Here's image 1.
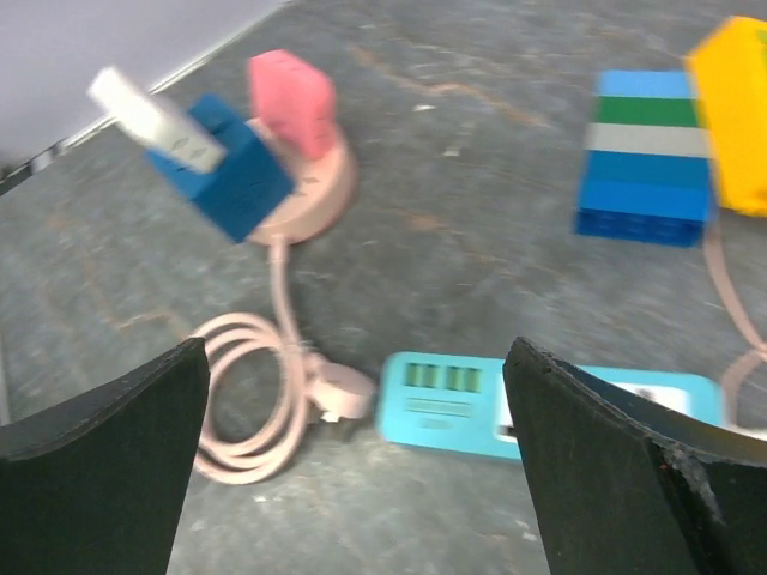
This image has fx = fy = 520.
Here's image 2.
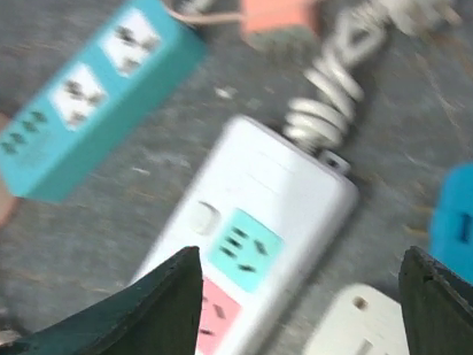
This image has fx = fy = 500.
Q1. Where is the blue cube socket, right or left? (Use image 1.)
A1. Left.

